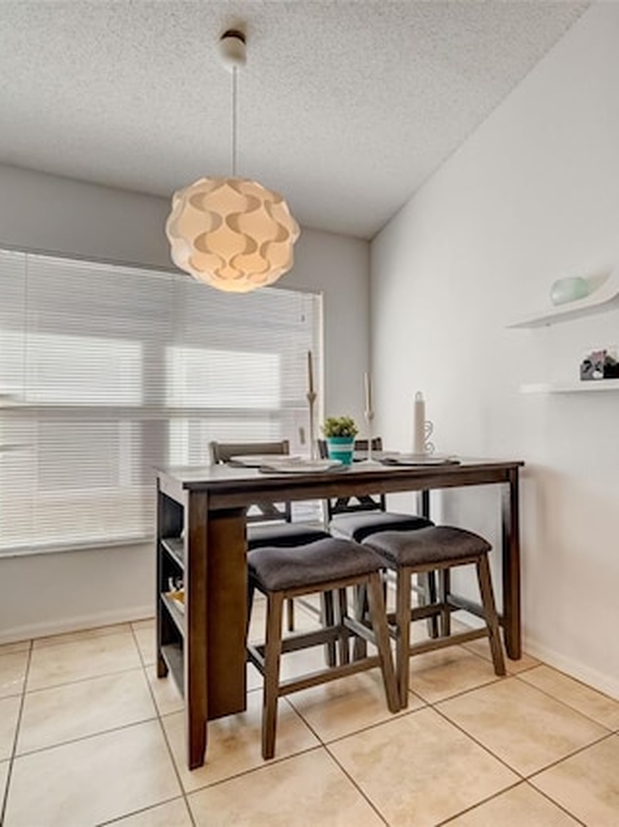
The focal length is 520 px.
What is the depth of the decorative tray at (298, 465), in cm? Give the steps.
Edges: (258, 466), (348, 466)
Real span ≈ 35.9 cm
Span in pixels = 348 − 258 = 90 px
Depth = focal length × real span ÷ span in pixels = 520 × 35.9 ÷ 90 = 207.4 cm
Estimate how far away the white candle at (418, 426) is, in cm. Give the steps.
Edges: (419, 391), (419, 454)
Real span ≈ 30.2 cm
Span in pixels = 454 − 391 = 63 px
Depth = focal length × real span ÷ span in pixels = 520 × 30.2 ÷ 63 = 249.3 cm
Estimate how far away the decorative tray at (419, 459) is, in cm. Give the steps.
Edges: (378, 460), (460, 460)
Real span ≈ 37.2 cm
Span in pixels = 460 − 378 = 82 px
Depth = focal length × real span ÷ span in pixels = 520 × 37.2 ÷ 82 = 235.9 cm
